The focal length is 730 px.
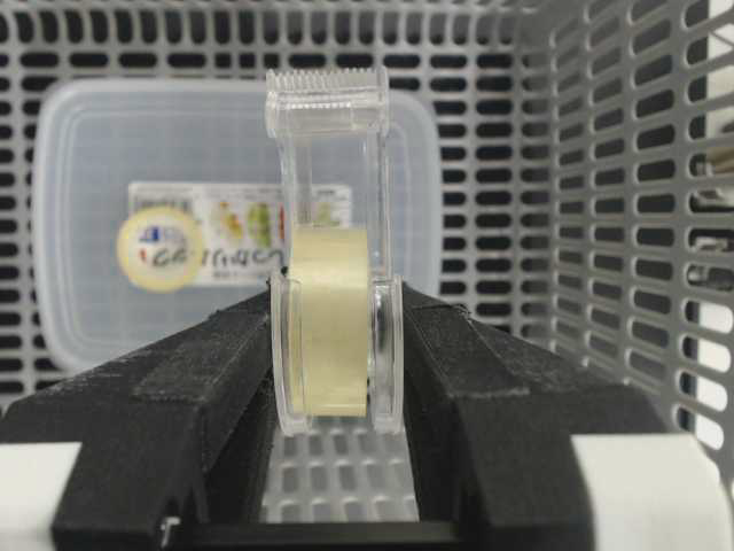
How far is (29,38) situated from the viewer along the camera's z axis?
0.444m

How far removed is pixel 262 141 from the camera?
1.238 feet

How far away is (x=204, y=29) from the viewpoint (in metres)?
0.449

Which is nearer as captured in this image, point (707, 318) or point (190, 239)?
point (190, 239)

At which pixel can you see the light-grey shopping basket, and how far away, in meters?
(618, 173), 0.417 meters

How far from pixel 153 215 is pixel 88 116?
0.198 ft

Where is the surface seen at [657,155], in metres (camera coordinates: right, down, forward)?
(0.149, -0.056, 0.357)

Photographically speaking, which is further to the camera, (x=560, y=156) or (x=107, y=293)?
(x=560, y=156)

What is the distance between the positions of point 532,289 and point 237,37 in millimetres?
246

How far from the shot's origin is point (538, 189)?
0.466 meters

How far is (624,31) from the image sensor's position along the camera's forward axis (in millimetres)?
372

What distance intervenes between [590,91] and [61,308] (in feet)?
1.010

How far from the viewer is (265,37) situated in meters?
0.454

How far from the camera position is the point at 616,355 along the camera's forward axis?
0.401m

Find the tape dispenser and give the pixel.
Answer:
(333, 309)

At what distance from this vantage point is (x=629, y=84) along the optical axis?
37.4 centimetres

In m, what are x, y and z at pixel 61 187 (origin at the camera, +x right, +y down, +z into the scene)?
(-0.148, -0.042, 0.369)

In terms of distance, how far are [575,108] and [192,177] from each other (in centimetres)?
22.7

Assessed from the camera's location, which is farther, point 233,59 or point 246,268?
point 233,59
